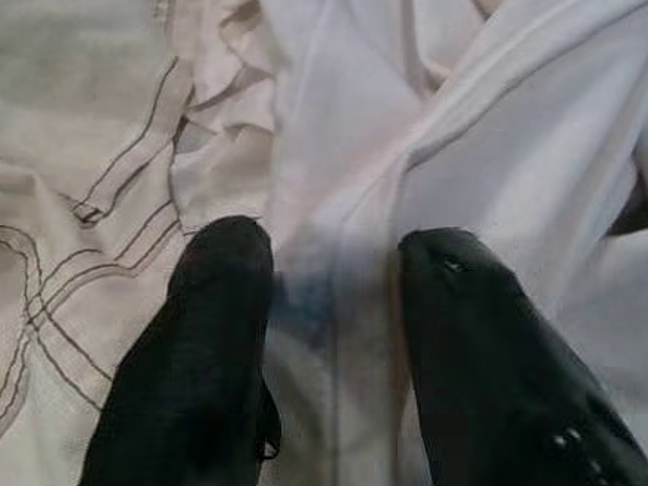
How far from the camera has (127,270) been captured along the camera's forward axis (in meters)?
0.17

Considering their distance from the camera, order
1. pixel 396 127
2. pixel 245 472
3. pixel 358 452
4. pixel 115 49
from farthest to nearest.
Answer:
pixel 115 49
pixel 396 127
pixel 358 452
pixel 245 472

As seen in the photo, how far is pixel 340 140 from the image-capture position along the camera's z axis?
0.13 metres

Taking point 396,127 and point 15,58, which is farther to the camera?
point 15,58

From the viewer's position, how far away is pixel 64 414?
0.15 metres

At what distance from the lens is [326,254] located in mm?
102

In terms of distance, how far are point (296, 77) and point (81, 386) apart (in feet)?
0.32

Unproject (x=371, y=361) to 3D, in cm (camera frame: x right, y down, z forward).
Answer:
(0.8, 2.0, 10.1)

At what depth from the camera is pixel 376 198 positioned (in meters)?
0.10

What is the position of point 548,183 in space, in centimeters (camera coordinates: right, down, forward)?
(4.0, -1.1, 11.0)

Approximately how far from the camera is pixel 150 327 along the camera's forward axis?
0.07m

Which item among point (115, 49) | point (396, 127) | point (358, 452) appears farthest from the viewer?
point (115, 49)

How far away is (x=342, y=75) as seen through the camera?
13.7 centimetres

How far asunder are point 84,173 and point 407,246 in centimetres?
13.9

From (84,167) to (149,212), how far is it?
37 mm

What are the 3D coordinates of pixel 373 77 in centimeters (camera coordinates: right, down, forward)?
(1.1, -3.8, 13.5)

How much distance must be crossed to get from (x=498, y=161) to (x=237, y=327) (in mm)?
62

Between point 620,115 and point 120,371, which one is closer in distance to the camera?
point 120,371

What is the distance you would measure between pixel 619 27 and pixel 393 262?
0.208ft

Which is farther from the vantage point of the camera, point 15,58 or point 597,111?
point 15,58

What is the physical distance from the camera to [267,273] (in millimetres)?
87

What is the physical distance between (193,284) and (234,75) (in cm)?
11.6

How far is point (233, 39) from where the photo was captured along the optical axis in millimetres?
185
